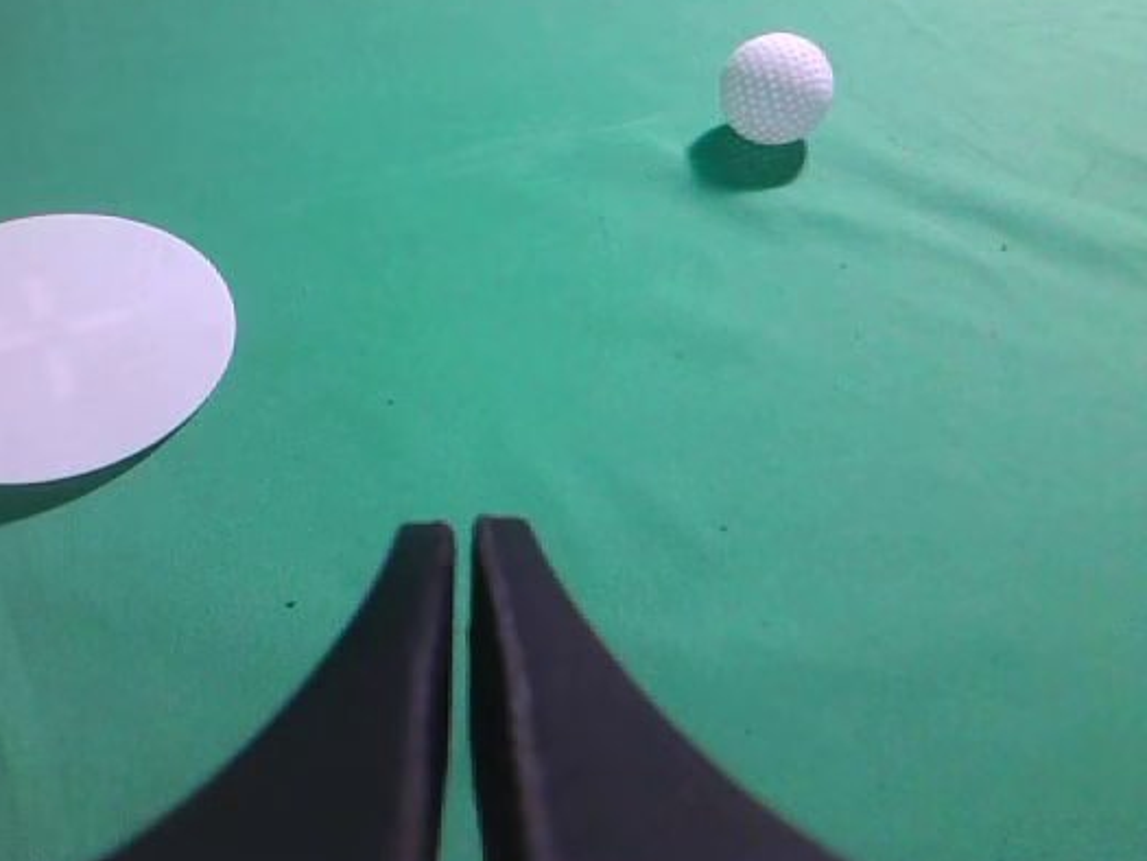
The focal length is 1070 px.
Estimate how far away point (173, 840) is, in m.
0.063
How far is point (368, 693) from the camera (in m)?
0.082
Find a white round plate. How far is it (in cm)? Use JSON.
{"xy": [42, 346], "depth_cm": 35.3}
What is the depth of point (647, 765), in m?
0.073
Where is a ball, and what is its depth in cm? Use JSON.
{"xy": [776, 84], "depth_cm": 38.2}
